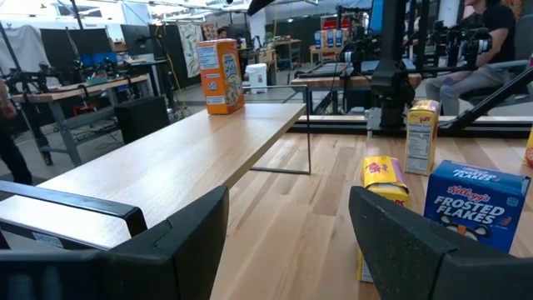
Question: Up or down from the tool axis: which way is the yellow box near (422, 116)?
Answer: down

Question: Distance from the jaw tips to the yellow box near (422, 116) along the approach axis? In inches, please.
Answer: 14.4 inches

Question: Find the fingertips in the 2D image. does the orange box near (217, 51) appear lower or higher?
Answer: higher

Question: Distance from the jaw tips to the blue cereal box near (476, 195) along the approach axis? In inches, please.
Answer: 4.8 inches

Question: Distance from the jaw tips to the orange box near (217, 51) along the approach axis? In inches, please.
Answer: 14.5 inches

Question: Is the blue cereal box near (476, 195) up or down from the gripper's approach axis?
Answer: down

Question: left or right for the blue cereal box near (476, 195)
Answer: right

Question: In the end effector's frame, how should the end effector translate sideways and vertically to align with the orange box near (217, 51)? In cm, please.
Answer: 9.3 centimetres to the left, 6.0 centimetres up

